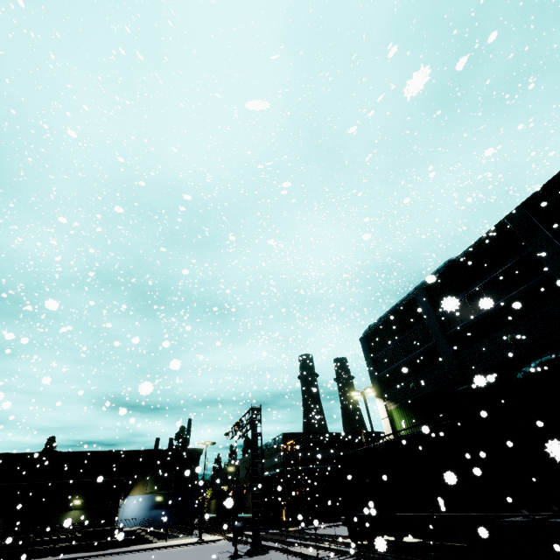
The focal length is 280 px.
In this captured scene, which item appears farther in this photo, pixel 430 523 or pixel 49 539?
pixel 49 539

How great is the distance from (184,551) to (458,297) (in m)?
32.1

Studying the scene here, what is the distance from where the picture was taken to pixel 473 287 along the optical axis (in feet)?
59.5

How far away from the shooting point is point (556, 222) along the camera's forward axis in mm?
14500

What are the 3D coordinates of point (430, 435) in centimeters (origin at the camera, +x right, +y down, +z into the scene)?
(730, 755, 1362)

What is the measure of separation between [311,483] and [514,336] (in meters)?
36.8

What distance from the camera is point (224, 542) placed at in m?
28.8

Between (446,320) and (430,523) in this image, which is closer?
(430,523)

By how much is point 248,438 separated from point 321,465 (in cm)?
3435

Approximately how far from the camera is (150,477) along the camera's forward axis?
4284 cm

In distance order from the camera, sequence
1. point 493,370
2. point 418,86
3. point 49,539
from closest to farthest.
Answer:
point 418,86 < point 493,370 < point 49,539

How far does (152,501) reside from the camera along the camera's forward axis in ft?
135

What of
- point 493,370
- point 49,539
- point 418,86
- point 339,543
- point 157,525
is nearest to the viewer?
point 418,86

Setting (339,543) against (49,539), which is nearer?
(339,543)

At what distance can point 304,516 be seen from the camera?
3469 centimetres

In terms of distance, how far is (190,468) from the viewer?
45094 mm

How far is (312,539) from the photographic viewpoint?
75.2 ft

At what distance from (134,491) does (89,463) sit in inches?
305

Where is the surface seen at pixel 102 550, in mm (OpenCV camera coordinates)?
(-18233, 27867, 28812)

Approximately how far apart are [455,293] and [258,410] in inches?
700

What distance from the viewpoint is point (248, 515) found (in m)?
37.3

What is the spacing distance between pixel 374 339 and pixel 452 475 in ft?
75.3

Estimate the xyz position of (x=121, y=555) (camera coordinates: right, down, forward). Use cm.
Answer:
(-1524, 2641, 2688)
